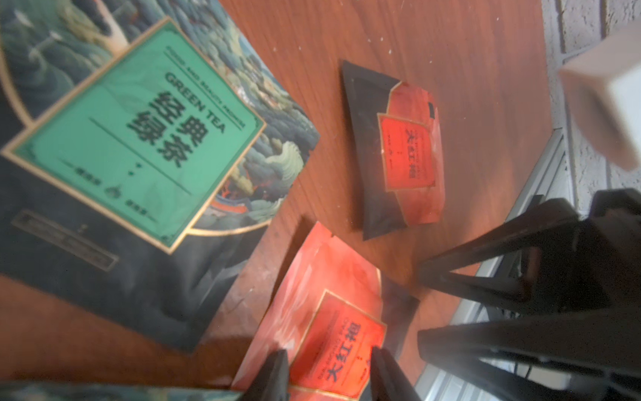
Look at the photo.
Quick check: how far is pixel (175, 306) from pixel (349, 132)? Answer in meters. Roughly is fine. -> 0.10 meters.
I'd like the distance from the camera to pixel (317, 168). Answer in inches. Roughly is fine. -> 4 inches.
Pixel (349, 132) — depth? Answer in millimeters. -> 127 millimeters.
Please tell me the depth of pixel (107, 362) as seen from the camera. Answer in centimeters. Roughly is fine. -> 7 centimeters.
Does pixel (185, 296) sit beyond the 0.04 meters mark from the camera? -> Yes.
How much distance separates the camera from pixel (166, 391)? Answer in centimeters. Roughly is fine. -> 8 centimeters.
